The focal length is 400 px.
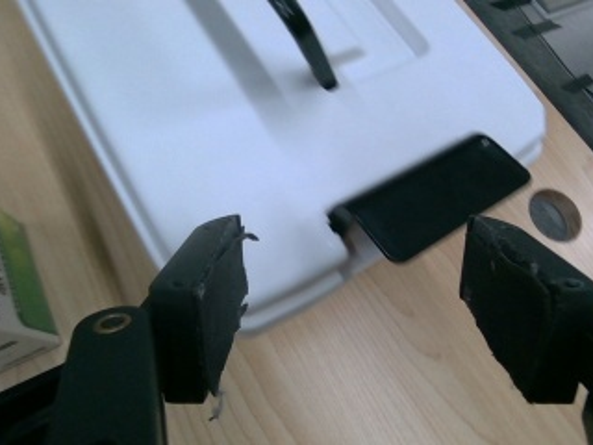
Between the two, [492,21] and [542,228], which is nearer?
[542,228]

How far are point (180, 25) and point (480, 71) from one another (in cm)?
13.1

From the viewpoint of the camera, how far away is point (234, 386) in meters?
0.250

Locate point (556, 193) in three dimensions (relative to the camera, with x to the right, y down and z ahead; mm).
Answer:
(227, -25, 335)

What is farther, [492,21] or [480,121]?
[492,21]

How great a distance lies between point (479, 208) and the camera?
130 mm

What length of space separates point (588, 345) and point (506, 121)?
126 mm

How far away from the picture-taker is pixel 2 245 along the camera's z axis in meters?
0.228

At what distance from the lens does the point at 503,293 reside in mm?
79

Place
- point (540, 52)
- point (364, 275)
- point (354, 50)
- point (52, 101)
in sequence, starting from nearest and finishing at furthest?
point (354, 50) < point (364, 275) < point (52, 101) < point (540, 52)

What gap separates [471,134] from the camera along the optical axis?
161 mm

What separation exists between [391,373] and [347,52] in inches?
7.87

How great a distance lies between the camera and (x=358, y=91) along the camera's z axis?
0.164 meters

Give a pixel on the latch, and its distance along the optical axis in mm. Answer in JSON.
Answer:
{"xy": [434, 195], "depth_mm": 133}

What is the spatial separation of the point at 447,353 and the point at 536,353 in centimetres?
22.2

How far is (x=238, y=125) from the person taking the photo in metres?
0.151

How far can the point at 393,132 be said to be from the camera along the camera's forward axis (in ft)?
0.516

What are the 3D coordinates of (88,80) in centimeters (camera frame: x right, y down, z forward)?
(-7.6, -5.2, 15.2)
